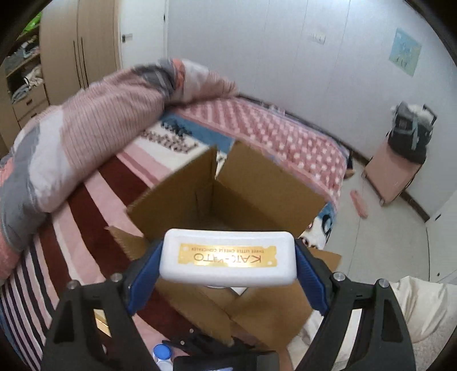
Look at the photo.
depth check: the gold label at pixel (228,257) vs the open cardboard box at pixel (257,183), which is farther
The open cardboard box

